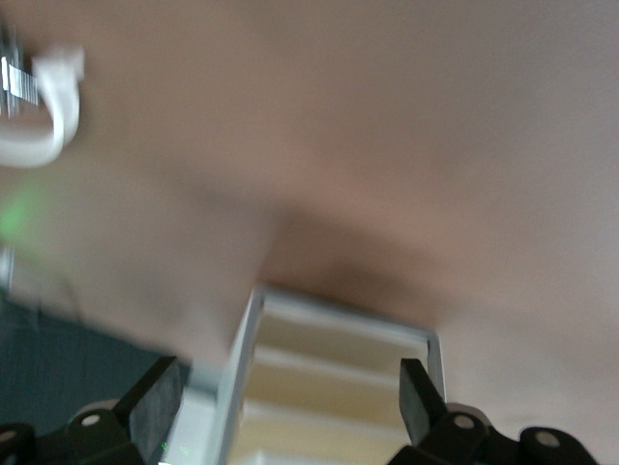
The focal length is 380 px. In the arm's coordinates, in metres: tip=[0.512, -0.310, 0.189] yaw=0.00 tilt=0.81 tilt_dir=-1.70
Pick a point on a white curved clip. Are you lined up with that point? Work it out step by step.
White curved clip: pixel (56, 70)
Where the gripper would land, going straight down: (328, 122)
Offset right in the image ≈ -0.191 m
Offset up in the image ≈ 0.040 m
Image right, in the arm's axes = (cos(yaw), sin(yaw)) = (cos(0.00), sin(0.00)) = (1.000, 0.000)
Image up, in the arm's axes = (-sin(yaw), cos(yaw)) = (0.000, 1.000)
Move = offset right · image right + offset up · image up = -0.191 · (1.000, 0.000) + 0.040 · (0.000, 1.000) = (-0.191, 0.040) m
Goal = tip + move = (0.512, -0.310) + (-0.191, 0.040) = (0.321, -0.270) m
Distance to move = √((-0.191)² + 0.040²) = 0.195 m
Lined up (within 0.02 m)? 0.195 ≥ 0.02, so no
